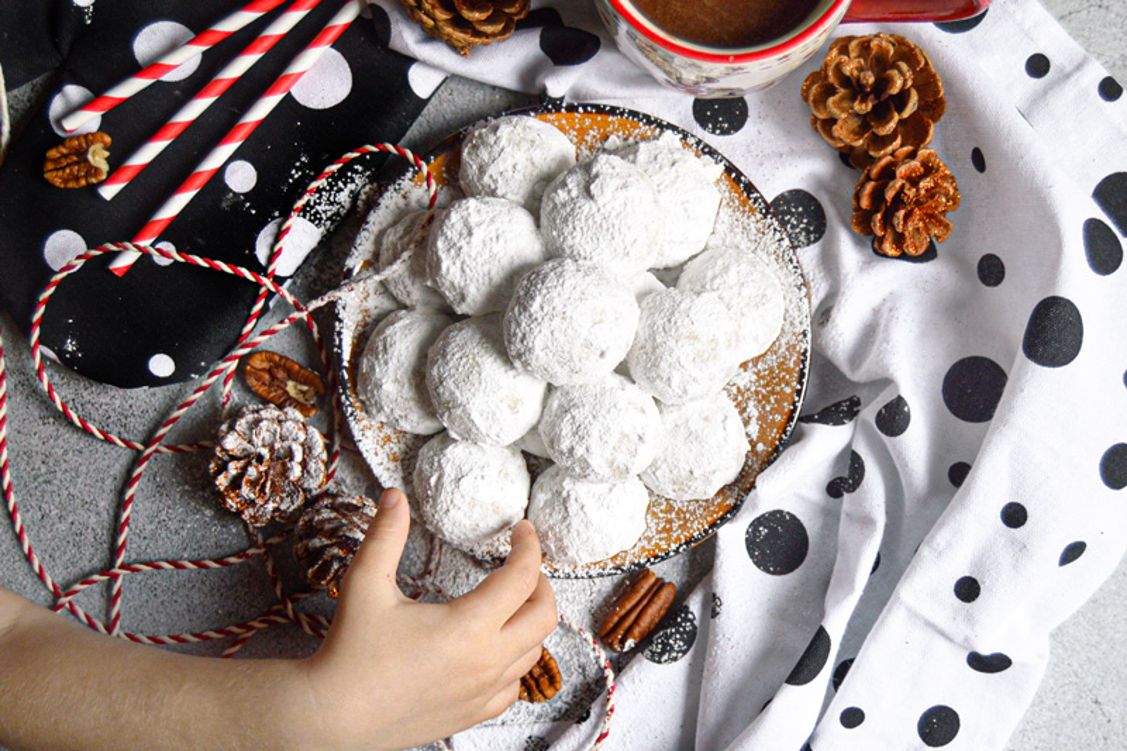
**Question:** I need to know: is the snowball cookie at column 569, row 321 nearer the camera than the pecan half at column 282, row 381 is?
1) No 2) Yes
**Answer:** 2

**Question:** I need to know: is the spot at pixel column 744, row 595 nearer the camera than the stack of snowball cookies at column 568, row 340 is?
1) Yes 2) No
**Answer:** 2

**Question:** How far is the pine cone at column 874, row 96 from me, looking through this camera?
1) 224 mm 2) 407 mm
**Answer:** 2

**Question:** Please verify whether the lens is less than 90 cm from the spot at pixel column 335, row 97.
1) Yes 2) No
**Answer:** 1

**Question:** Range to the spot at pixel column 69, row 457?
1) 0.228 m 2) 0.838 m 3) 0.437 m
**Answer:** 3

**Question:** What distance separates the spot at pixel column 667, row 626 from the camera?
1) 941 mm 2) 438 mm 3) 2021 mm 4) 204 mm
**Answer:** 2

